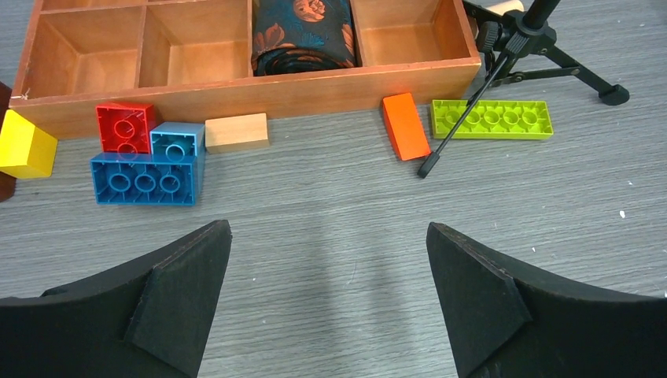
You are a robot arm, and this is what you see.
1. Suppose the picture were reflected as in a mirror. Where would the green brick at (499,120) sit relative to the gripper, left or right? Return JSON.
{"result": "left"}
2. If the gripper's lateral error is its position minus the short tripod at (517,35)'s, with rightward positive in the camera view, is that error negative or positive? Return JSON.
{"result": "negative"}
